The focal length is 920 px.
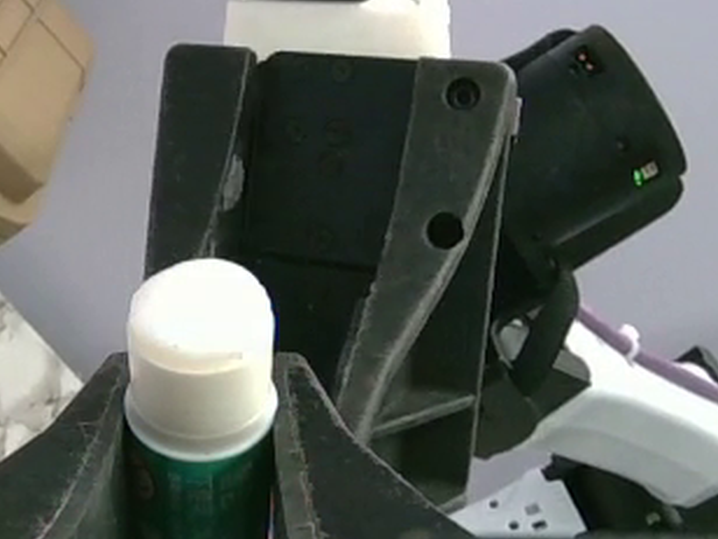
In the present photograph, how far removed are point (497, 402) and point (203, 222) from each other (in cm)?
16.2

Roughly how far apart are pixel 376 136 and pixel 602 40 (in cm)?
10.6

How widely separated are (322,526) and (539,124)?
222mm

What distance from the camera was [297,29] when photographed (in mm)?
237

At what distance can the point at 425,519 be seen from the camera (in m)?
0.084

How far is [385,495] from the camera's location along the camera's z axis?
0.290 feet

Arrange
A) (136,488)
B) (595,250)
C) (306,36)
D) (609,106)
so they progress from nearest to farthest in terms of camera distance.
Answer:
(136,488), (306,36), (609,106), (595,250)

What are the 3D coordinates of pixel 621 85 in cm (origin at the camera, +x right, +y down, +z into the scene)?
(7.7, -5.5, 28.1)

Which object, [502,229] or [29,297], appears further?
[29,297]

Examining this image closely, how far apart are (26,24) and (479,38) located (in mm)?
343

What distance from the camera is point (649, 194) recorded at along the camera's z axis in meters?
0.301

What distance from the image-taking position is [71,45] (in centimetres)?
59.1

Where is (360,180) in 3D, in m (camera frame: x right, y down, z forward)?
(0.000, -0.021, 0.218)

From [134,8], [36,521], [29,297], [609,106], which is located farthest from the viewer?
[29,297]

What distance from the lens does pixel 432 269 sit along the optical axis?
7.53 inches

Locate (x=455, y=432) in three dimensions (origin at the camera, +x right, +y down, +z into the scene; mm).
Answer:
(22, 38, 215)

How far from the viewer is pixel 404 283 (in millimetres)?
189

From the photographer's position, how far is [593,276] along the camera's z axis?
0.810 metres

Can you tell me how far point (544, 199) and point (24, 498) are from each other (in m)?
0.228

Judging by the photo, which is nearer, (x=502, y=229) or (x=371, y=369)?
(x=371, y=369)

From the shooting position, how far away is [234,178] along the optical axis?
0.208m

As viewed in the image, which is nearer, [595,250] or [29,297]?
[595,250]

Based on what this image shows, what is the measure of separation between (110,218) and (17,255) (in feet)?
0.307
